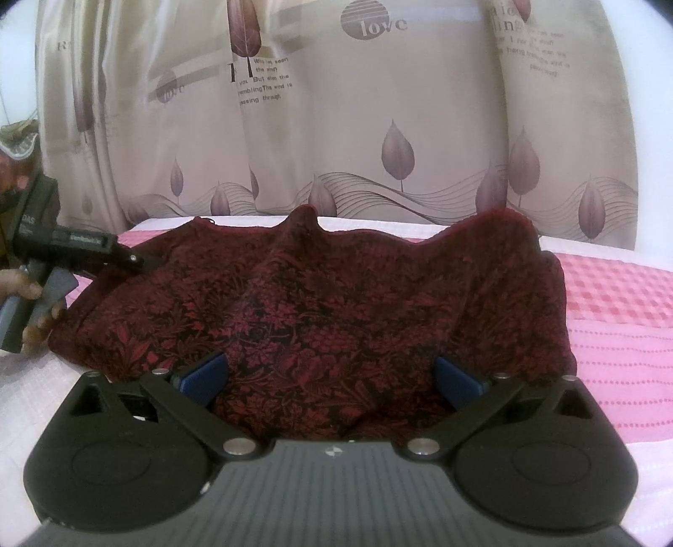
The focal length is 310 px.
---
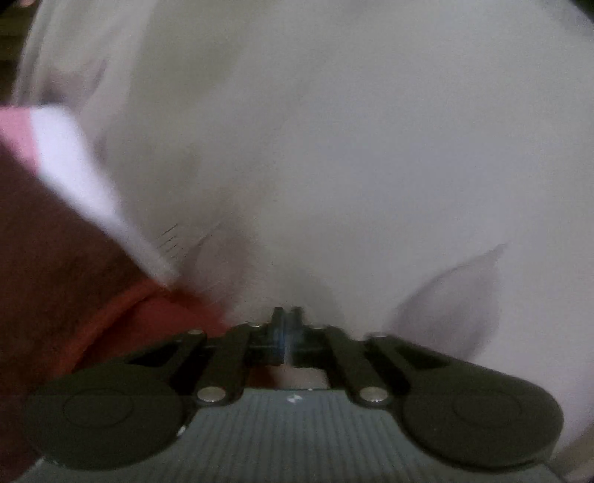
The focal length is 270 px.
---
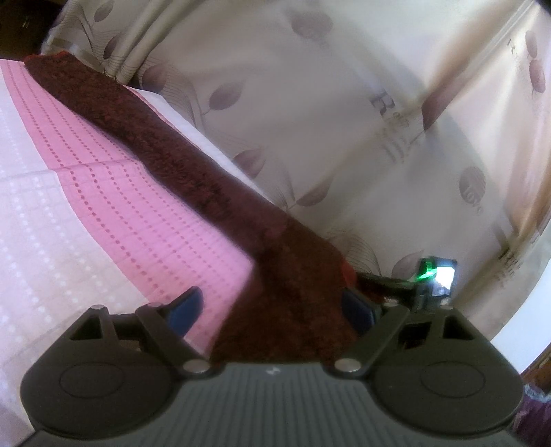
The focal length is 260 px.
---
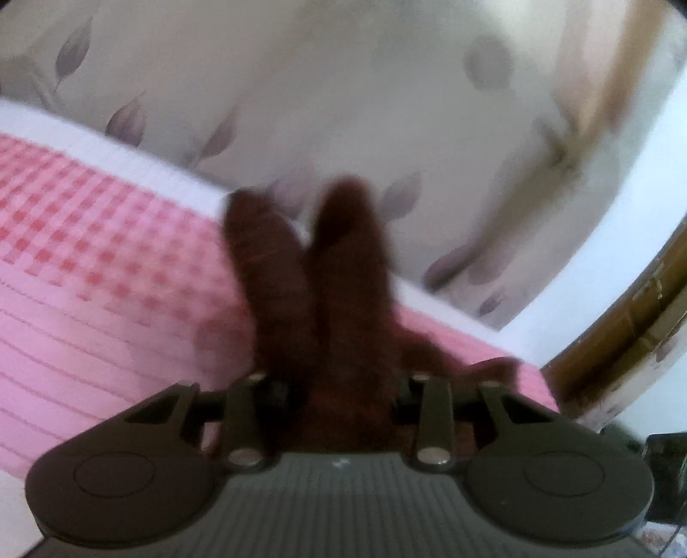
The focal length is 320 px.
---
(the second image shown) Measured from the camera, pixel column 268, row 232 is 0.221 m away.
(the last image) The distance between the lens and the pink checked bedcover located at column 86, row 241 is 0.202 m.
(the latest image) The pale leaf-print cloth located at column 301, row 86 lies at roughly 0.309 m from the camera.
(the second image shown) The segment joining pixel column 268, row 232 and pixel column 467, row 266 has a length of 0.149 m.
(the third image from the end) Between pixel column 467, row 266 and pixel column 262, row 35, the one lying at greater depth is pixel column 262, row 35.
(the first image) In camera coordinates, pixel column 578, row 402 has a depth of 0.064 m.
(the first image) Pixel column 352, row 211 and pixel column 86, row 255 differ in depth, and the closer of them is pixel column 86, row 255.
